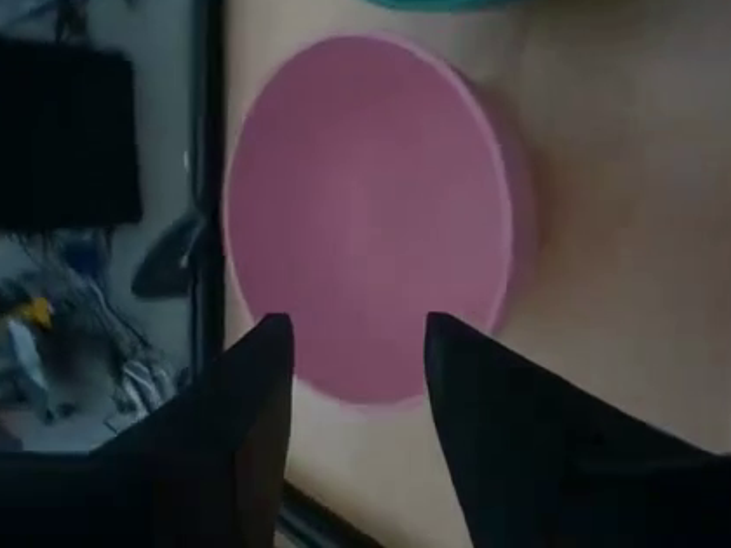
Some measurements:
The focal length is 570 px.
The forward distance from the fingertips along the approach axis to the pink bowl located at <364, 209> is 0.18m.
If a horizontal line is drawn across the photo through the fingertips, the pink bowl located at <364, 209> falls above it.
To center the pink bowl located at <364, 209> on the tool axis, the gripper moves 0.01m right and 0.03m down.
